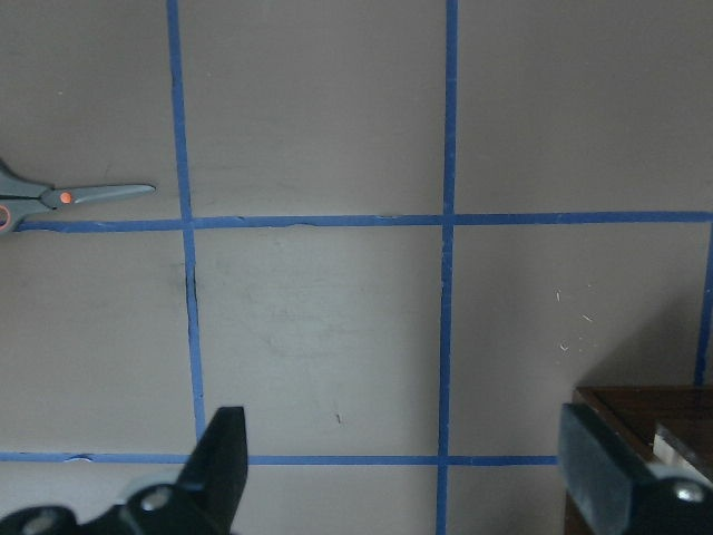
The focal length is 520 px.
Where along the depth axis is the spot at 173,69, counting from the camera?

0.463 metres

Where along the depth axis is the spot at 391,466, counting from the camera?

0.504 metres

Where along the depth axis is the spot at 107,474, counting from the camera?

0.518 metres

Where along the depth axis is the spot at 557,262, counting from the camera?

0.471 metres

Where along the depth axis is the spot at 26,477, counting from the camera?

0.523 metres

